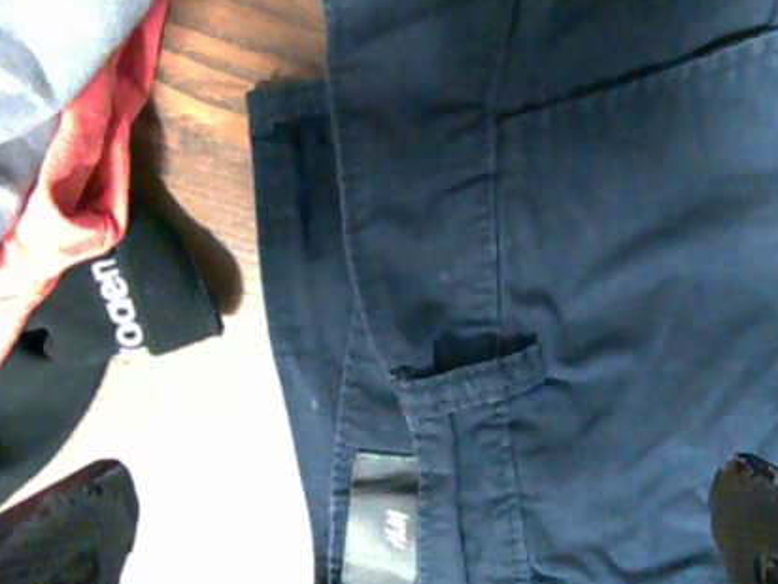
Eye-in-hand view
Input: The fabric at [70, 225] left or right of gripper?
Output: left
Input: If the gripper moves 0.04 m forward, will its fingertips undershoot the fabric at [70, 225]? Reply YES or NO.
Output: YES
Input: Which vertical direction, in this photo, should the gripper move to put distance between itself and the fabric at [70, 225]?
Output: down
